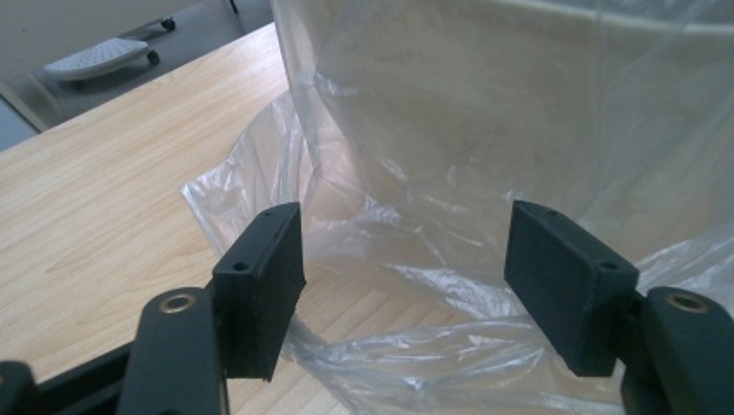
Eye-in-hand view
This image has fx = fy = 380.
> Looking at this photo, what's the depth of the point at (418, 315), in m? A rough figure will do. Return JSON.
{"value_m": 0.19}
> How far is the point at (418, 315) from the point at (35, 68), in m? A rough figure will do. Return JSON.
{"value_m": 1.45}
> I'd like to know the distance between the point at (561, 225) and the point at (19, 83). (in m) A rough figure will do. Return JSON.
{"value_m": 1.70}
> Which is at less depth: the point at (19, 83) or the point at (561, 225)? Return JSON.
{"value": "point at (561, 225)"}
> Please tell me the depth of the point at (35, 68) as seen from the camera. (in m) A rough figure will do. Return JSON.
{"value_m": 1.11}
